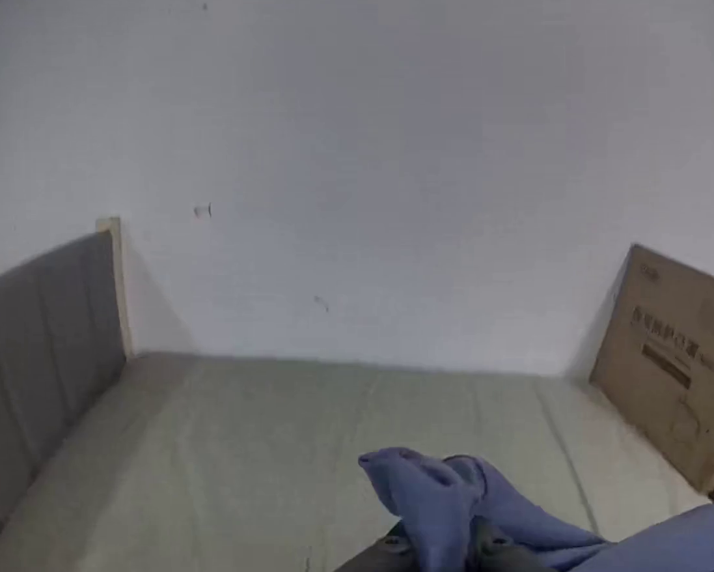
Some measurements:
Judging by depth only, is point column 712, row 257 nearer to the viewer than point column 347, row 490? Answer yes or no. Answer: no
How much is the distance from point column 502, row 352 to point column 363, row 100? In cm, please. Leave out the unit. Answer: 80.6
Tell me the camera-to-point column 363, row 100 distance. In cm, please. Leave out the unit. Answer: 85.6
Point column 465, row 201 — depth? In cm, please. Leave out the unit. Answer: 92.3
